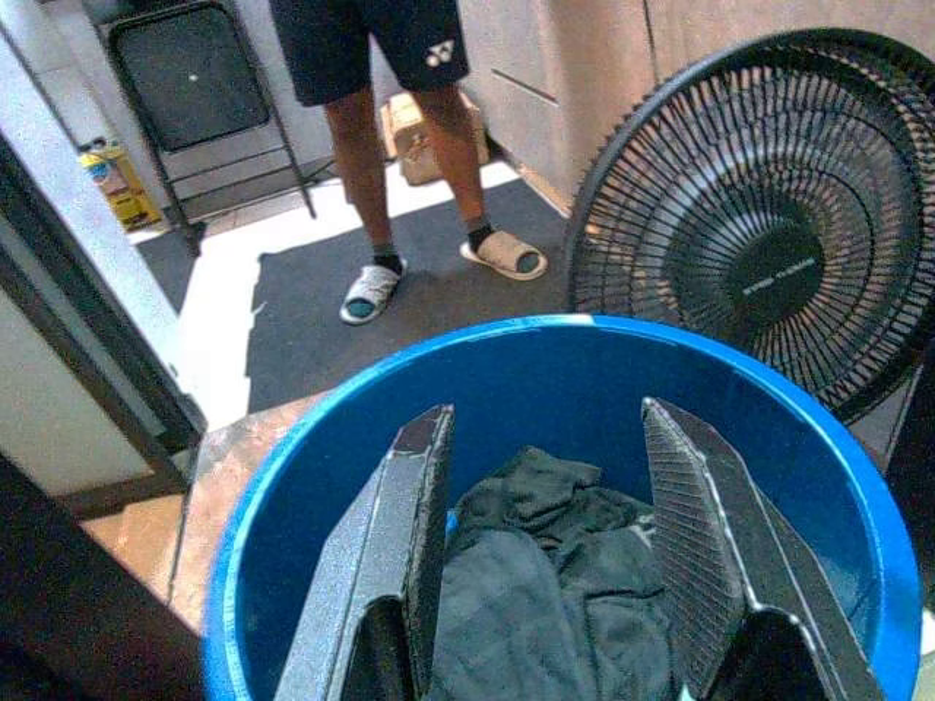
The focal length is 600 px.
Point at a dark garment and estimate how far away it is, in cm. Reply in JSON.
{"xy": [303, 22], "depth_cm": 109.3}
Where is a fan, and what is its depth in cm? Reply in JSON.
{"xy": [754, 212], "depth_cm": 45.7}
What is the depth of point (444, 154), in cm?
136.2
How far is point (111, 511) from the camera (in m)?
1.08
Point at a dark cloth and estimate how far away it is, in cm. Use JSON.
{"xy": [550, 614], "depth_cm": 34.5}
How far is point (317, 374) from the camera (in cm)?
126.7
